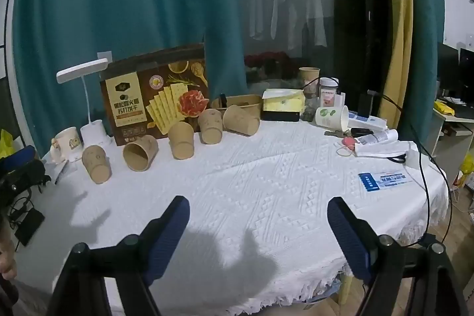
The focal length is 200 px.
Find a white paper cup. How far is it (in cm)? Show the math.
Pixel: (332, 117)
Edges: (331, 106), (331, 128)
Span in the image = 128 − 106 = 22 px
Actual span ≈ 6.1 cm
Distance from the camera = focal length × actual span ÷ span in the image = 200 × 6.1 ÷ 22 = 55.5 cm
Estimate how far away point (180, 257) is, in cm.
24.5
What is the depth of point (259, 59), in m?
1.047
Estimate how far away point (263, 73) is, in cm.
107.9
